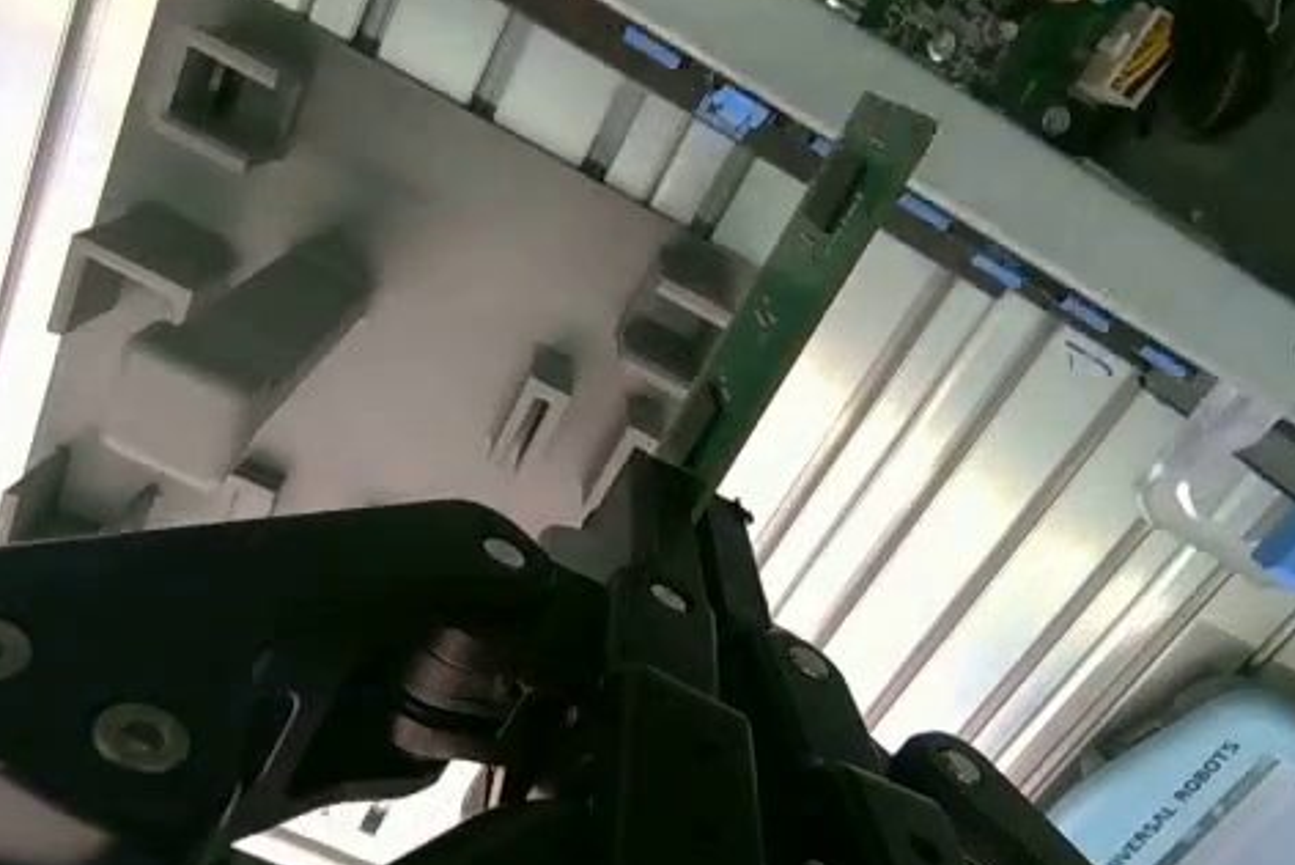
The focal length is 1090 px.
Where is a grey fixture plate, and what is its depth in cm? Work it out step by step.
Location: (497, 254)
Endpoints: (94, 228), (626, 419)
Span in the image = √((626 - 94)² + (419 - 228)²) = 565 px
Physical span ≈ 17.8 cm
Depth = focal length × physical span / span in the image = 1090 × 17.8 / 565 = 34.3 cm
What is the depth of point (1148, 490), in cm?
25.1
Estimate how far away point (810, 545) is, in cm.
40.8
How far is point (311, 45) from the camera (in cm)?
32.7
